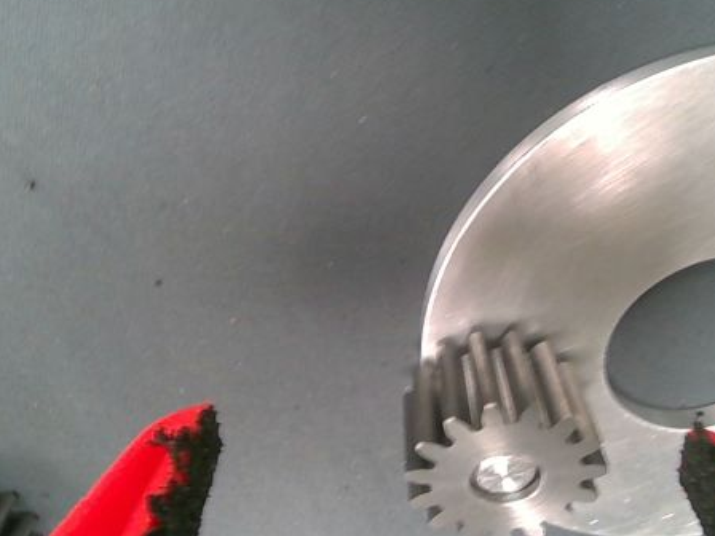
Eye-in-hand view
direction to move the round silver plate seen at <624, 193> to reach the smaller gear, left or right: left
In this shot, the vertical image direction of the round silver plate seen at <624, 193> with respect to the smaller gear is up.
